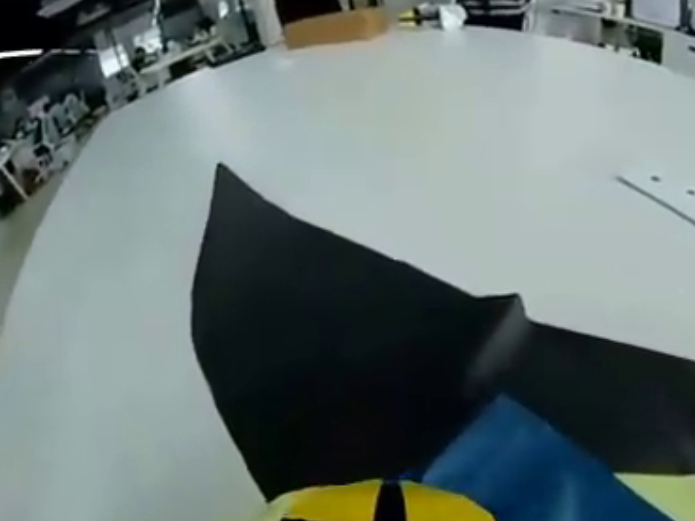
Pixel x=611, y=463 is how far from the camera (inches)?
Approximately 4.4 in.
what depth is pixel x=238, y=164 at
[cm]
Around 41.4 cm.
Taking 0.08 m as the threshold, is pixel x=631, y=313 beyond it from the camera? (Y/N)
Y
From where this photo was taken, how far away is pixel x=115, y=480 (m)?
I'd estimate 0.153 m.
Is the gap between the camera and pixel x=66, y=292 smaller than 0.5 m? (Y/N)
Y
